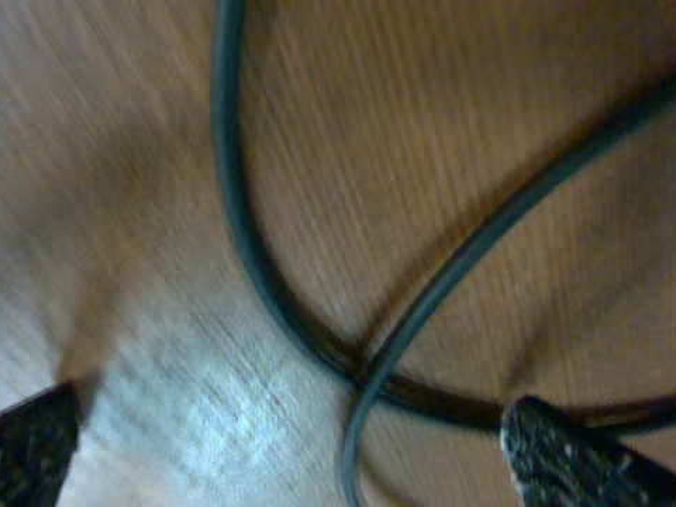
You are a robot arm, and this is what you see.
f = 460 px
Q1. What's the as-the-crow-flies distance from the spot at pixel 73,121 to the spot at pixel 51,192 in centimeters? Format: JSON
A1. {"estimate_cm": 1.3}

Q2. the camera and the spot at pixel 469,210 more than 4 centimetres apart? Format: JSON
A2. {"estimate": true}

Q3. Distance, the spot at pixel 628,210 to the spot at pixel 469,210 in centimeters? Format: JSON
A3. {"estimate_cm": 3.2}

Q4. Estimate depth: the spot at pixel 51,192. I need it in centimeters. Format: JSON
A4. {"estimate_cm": 7.3}

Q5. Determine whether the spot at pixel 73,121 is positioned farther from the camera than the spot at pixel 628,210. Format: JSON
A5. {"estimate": false}

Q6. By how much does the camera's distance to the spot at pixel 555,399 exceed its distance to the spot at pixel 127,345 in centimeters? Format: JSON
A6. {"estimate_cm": 2.4}

